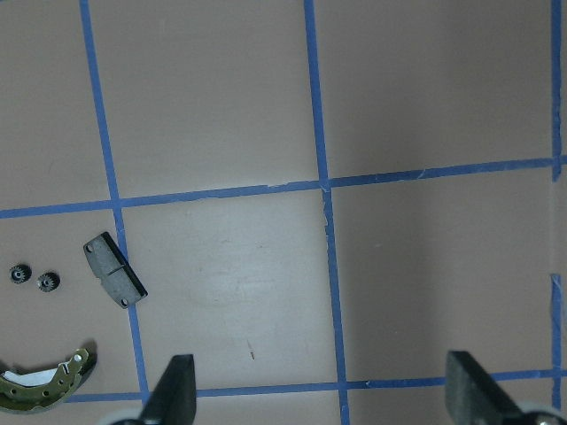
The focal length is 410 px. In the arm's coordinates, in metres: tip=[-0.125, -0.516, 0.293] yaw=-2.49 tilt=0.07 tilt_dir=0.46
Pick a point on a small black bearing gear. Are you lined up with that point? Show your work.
Small black bearing gear: at (48, 282)
Going straight down, the gripper lands at: (318, 238)
Offset right in the picture ~ -0.317 m
Offset up in the picture ~ -0.048 m
Picture right, in the arm's axes = (cos(yaw), sin(yaw)) = (cos(-2.49), sin(-2.49)) = (-0.795, -0.606)
Picture up, in the arm's axes = (-sin(yaw), cos(yaw)) = (0.606, -0.795)
Move = offset right * picture right + offset up * picture up = -0.317 * (-0.795, -0.606) + (-0.048) * (0.606, -0.795) = (0.223, 0.230) m
New position = tip + move = (-0.125, -0.516) + (0.223, 0.230) = (0.098, -0.286) m
Length of the move = sqrt(0.223**2 + 0.230**2) = 0.320 m
Lined up (within 0.02 m)? 0.320 >= 0.02, so no
